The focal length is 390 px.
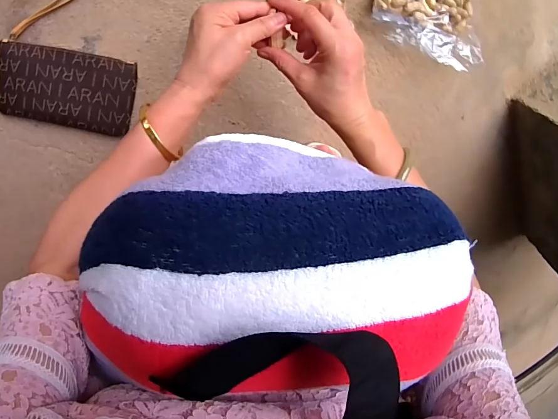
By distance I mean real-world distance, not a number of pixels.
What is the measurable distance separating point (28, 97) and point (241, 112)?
11.44 inches

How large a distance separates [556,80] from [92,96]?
74.4cm

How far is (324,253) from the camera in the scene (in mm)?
182

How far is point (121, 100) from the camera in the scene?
0.450 metres

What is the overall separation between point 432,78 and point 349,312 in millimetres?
479

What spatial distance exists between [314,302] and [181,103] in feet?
0.666

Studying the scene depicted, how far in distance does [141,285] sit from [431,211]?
0.509 ft

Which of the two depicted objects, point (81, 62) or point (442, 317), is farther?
point (81, 62)

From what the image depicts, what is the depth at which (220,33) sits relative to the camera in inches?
11.16

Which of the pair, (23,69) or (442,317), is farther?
(23,69)

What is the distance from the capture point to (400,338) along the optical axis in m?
0.180

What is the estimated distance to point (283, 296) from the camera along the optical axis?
0.568ft

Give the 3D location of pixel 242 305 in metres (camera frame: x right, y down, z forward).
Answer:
(-0.015, 0.043, 0.170)

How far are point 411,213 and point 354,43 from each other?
6.89 inches

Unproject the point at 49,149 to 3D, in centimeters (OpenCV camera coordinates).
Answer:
(-32.7, -8.0, 47.9)

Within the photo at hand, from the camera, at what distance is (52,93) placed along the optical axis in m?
0.419

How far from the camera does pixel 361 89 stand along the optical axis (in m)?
0.326

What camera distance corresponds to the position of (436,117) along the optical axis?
0.573 metres

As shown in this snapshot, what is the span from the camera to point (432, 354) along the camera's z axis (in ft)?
0.643

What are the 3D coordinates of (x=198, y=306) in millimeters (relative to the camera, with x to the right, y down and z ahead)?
(-35, 44, 167)
